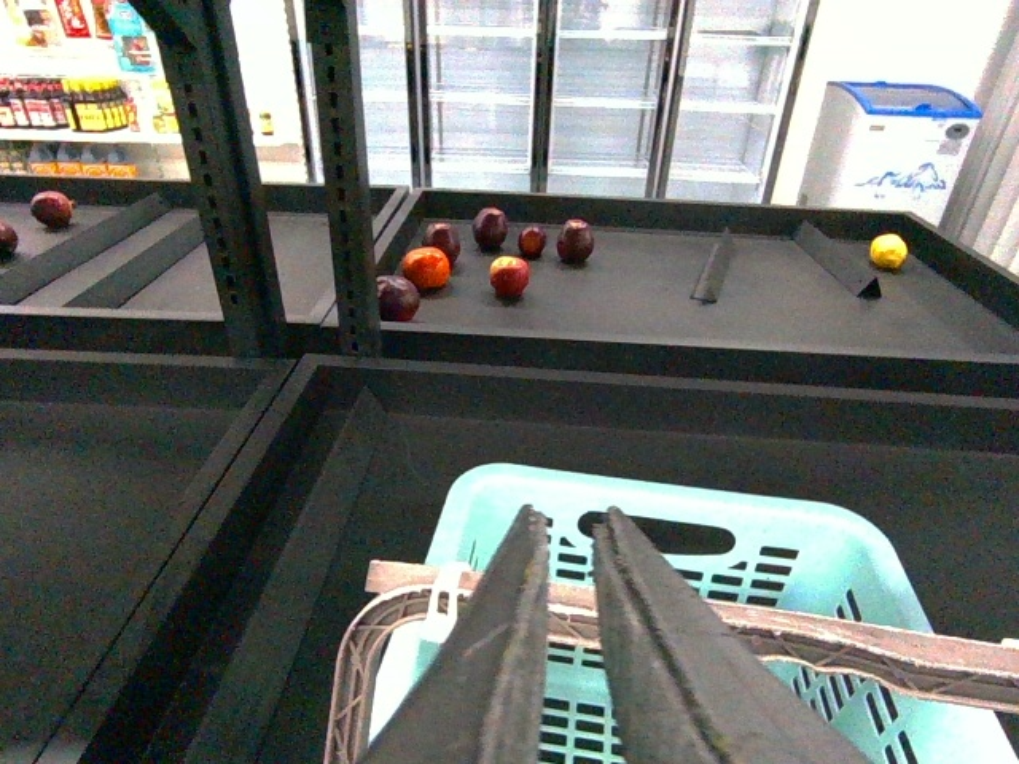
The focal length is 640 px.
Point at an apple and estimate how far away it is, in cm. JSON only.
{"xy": [511, 271], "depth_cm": 115.8}
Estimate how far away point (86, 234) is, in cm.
132.1
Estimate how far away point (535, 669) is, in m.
0.075
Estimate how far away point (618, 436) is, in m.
0.799
